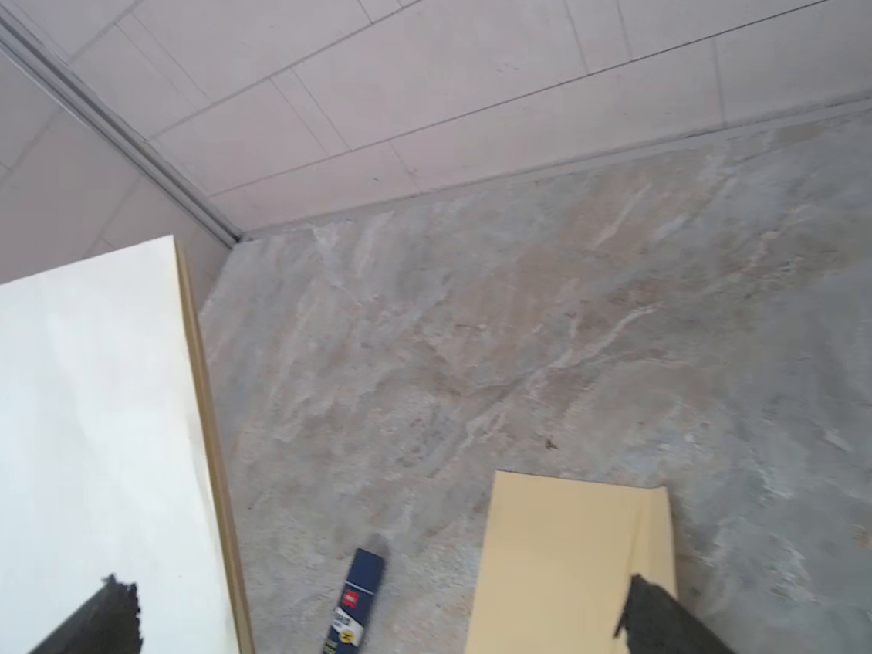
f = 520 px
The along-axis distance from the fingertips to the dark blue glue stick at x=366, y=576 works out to 22 cm.
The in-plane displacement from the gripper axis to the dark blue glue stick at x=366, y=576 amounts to 1 cm left and 26 cm down.
